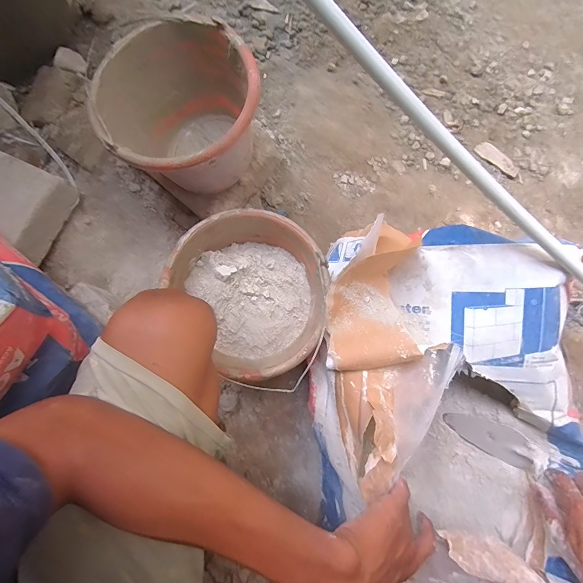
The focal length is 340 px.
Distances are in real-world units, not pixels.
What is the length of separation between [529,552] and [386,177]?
64.9cm

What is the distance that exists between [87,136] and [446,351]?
79.3 cm

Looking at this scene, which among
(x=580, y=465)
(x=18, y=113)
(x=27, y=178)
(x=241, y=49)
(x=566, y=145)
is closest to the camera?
(x=241, y=49)

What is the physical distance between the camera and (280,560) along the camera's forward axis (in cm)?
27.7

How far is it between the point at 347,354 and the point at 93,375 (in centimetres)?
30.6

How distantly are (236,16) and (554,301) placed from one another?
934 millimetres

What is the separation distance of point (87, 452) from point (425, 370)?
389mm

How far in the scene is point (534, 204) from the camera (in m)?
0.70

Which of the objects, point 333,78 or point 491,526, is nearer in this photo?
point 491,526

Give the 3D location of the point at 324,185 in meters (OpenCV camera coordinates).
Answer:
(0.066, -0.215, 0.692)

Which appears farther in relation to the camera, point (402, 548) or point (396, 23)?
point (396, 23)

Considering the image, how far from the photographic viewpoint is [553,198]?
2.303 feet

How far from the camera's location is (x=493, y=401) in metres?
0.56

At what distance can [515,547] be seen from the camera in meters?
0.47

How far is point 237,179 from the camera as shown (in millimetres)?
612

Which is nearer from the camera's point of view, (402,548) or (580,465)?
(402,548)

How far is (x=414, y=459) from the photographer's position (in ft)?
1.93

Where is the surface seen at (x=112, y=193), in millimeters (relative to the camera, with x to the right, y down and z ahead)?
(-359, -198, 689)

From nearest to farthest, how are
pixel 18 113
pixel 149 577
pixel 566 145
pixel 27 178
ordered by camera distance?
pixel 149 577, pixel 27 178, pixel 566 145, pixel 18 113

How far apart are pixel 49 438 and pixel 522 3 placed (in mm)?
1232

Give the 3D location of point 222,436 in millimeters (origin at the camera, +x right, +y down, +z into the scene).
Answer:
(-76, 159, 376)

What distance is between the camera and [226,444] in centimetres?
38.8

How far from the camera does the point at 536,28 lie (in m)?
0.81
